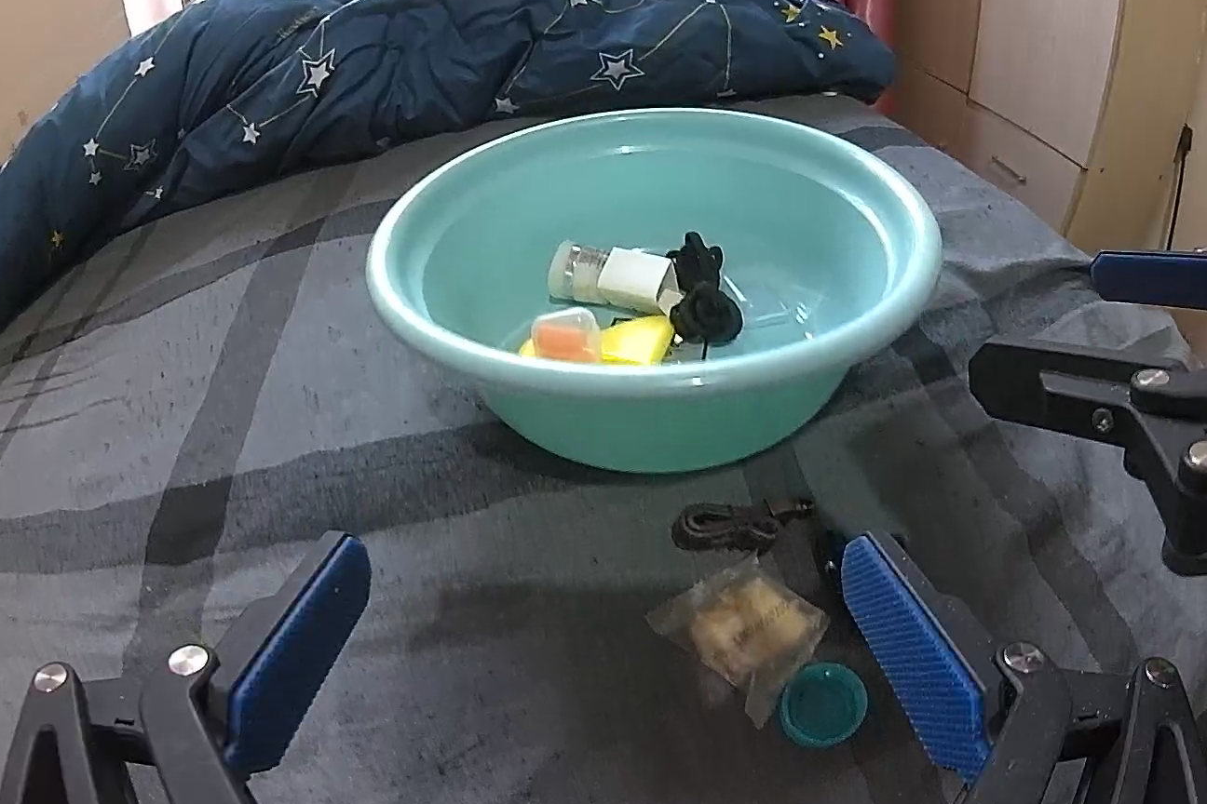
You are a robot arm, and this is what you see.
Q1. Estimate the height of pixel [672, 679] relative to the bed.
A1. 0.0 centimeters.

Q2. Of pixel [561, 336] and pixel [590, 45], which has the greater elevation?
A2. Pixel [590, 45].

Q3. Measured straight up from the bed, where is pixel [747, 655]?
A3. 1.7 centimeters.

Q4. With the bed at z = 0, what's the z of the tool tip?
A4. 9.2 centimeters.

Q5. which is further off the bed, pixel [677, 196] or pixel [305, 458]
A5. Pixel [677, 196].

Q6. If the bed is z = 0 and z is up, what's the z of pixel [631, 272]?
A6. 2.3 centimeters.

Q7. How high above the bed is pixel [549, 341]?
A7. 2.2 centimeters.

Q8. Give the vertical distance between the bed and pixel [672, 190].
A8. 3.8 centimeters.

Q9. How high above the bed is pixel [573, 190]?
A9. 4.6 centimeters.

